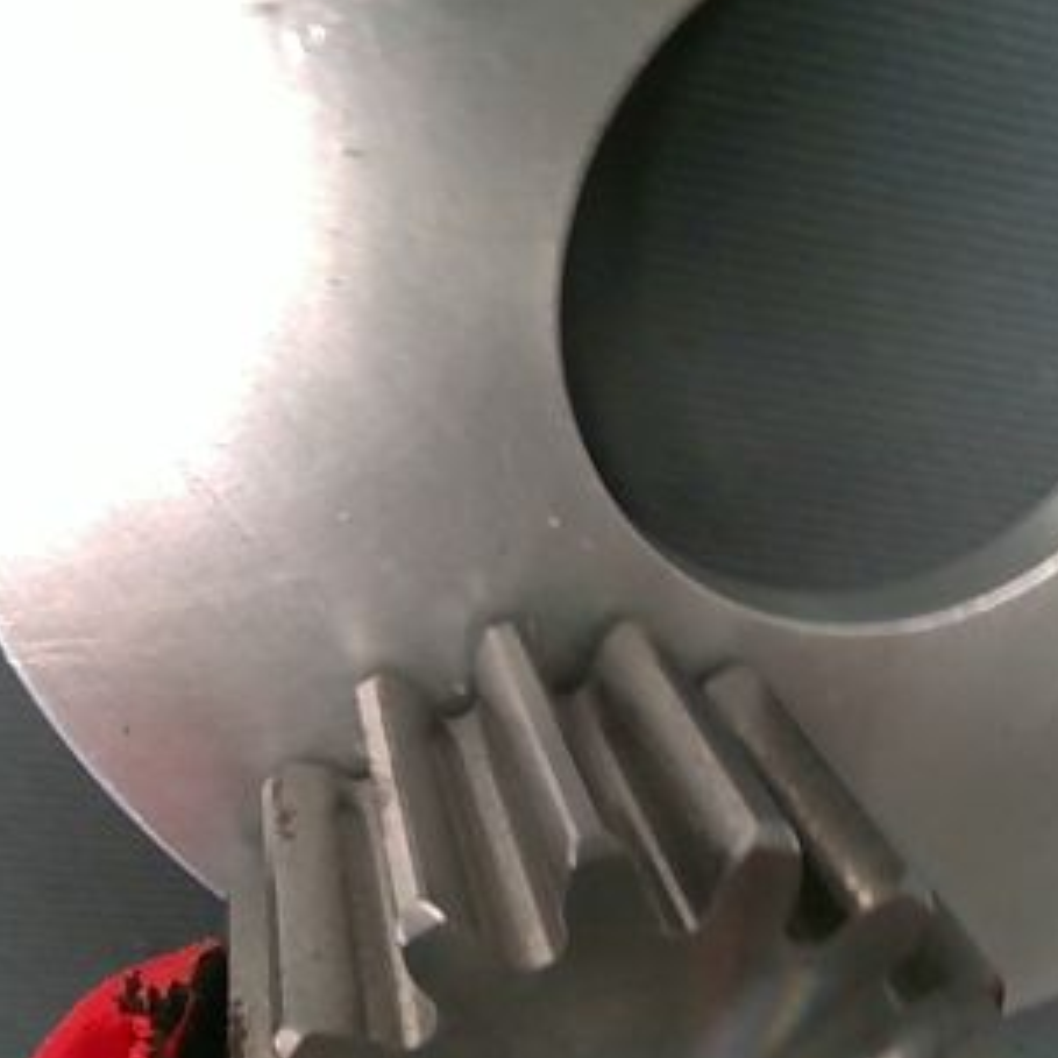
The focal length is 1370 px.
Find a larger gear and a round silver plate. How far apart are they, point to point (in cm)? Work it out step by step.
Larger gear: at (609, 1031), depth ≈ 7.8 cm
Round silver plate: at (235, 116), depth ≈ 7.8 cm
Gap across the image ≈ 5.7 cm
Depth gap = 7.8 − 7.8 = 0.0 cm
Total distance = √(gap across the image² + depth gap²) = √(5.7² + 0.0²) = 5.7 cm
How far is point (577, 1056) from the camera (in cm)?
7.8
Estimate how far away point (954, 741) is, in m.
0.107
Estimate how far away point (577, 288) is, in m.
0.095
